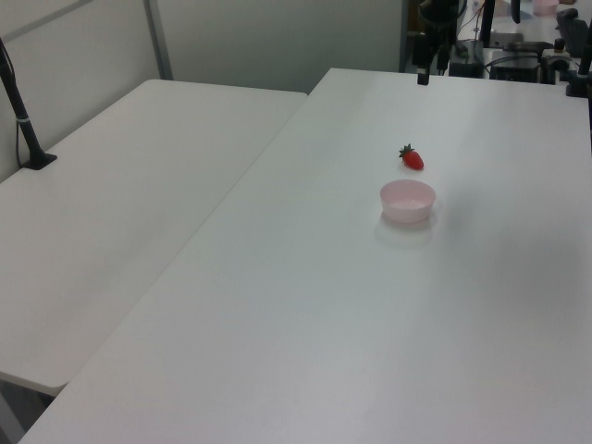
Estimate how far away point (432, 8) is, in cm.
103.7
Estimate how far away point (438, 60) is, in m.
1.17
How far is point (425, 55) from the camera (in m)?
1.05
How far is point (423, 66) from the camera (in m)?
1.06
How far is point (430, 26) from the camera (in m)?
1.05
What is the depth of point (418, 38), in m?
1.05
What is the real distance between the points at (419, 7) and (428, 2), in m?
0.03
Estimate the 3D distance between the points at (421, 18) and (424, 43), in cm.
5.6
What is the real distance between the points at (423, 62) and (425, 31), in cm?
6.0
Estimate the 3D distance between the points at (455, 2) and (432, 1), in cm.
4.2
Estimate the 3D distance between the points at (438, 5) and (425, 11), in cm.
2.9
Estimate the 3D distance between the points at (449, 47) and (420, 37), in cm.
12.2
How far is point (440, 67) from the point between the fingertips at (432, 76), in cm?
4.4
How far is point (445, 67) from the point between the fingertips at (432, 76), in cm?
4.5
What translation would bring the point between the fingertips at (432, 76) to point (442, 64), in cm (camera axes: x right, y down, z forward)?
2.6, -3.0, 2.1
